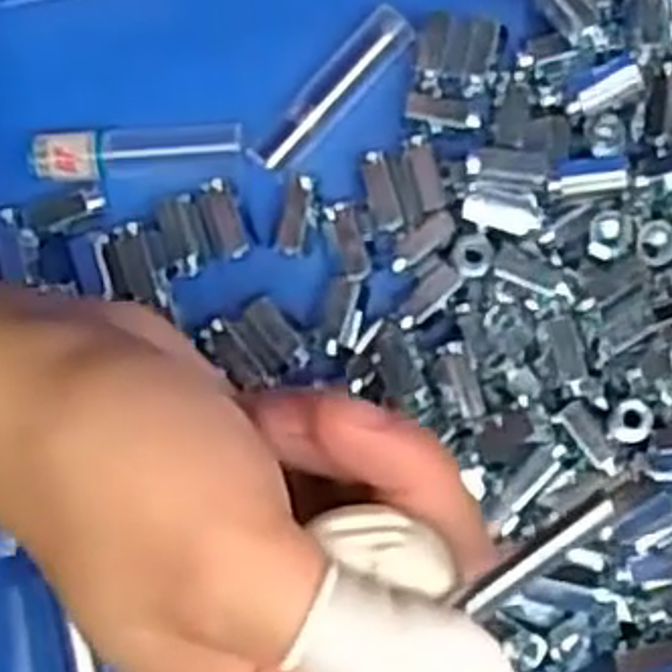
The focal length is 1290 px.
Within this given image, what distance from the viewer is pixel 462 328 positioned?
13.53 inches

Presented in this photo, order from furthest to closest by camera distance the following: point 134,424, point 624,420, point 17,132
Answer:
point 17,132 → point 624,420 → point 134,424

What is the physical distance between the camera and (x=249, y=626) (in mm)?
213

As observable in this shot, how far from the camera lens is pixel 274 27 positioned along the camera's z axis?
37.7 centimetres

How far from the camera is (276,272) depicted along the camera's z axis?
1.166 ft

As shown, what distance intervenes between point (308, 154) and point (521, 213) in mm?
62

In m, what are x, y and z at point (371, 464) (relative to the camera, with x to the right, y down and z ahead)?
(0.007, 0.024, 0.242)

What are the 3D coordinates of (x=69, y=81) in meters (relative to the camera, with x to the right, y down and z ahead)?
(-0.076, -0.073, 0.375)

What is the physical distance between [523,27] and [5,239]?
6.08 inches

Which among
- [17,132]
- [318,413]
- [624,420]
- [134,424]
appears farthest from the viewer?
[17,132]

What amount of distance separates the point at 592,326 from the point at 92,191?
14.0 cm

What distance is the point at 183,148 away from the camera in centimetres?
35.7

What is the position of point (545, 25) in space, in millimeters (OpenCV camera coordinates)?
(58, -87, 354)

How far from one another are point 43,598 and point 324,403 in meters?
0.138

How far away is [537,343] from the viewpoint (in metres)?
0.337

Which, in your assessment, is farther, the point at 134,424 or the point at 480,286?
the point at 480,286

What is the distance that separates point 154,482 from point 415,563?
4.9 centimetres

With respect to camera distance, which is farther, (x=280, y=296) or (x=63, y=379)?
(x=280, y=296)

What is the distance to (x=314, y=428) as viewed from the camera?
0.805 feet

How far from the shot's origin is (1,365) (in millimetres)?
231

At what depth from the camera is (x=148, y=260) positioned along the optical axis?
356 millimetres

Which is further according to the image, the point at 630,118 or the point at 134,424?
the point at 630,118

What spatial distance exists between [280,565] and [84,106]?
0.658 ft
